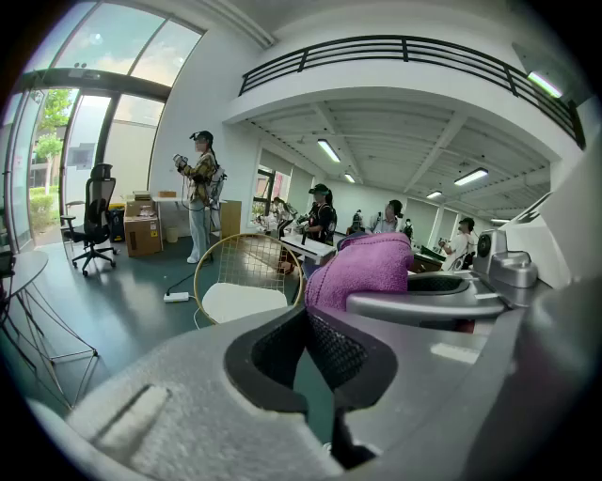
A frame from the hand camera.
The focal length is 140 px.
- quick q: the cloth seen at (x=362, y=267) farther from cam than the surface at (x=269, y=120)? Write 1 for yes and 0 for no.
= 0
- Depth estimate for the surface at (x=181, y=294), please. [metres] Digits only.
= 0.956
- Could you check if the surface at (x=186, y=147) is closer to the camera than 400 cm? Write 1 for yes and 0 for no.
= 1
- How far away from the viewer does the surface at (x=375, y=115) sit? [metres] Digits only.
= 1.609
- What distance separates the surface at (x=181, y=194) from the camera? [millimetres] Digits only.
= 1923
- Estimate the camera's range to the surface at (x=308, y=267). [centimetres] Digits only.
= 121.0
